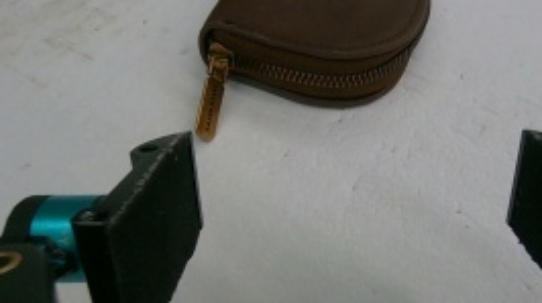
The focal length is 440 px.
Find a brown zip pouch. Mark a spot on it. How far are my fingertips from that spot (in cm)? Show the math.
Where the fingertips would meet: at (354, 208), depth ≈ 11.2 cm
Brown zip pouch: at (318, 19), depth ≈ 17.2 cm
Forward = object depth − fingertip depth = 17.2 − 11.2 = 6.0 cm
Right of the fingertips ≈ -0.9 cm
Down from the fingertips ≈ -7.0 cm
Total distance = √(forward² + right² + down²) = √(6.0² + (-0.9)² + (-7.0)²) = 9.3 cm
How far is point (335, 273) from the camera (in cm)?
13.9
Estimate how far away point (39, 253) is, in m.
0.067
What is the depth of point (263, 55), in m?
0.169
